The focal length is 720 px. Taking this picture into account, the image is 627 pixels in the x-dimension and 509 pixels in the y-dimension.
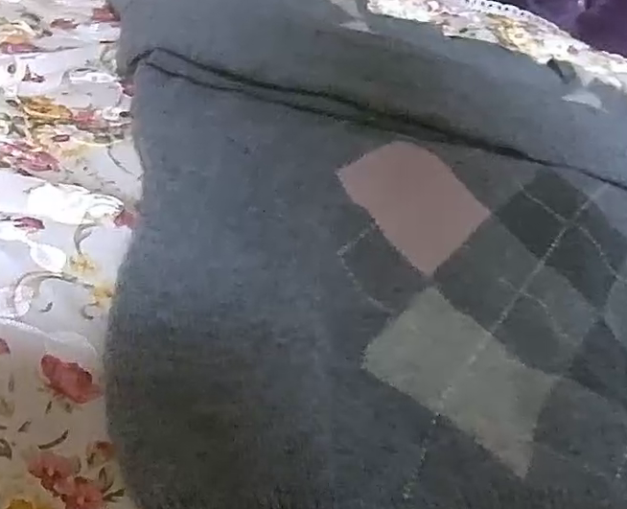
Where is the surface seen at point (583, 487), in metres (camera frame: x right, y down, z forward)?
(0.071, 0.059, 0.169)

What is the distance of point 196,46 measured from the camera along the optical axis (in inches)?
12.99

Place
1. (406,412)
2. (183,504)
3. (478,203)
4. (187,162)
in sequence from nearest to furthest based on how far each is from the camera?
(183,504) < (406,412) < (187,162) < (478,203)

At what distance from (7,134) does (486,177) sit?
0.193 m

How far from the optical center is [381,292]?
0.733 feet

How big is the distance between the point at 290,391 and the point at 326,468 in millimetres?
24

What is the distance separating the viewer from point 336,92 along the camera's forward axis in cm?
31.9

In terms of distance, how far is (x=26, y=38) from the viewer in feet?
1.066

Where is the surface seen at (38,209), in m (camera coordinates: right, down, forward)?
(-0.087, -0.017, 0.215)

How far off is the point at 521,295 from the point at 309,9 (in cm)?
27.8

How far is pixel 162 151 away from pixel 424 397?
128 millimetres

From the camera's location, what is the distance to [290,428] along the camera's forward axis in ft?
0.542

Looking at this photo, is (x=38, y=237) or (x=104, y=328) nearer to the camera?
(x=104, y=328)

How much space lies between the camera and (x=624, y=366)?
0.744 ft

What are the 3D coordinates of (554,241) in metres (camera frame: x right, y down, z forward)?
(0.096, -0.008, 0.276)

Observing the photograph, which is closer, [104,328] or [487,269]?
[104,328]

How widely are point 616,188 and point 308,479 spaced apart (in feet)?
0.812

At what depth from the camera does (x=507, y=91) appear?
1.335 ft

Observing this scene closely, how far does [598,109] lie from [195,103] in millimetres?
284

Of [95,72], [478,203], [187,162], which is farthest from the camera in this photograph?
[95,72]

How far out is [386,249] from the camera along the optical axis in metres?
0.244

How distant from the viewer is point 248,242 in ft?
0.725

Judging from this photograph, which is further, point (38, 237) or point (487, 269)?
point (487, 269)
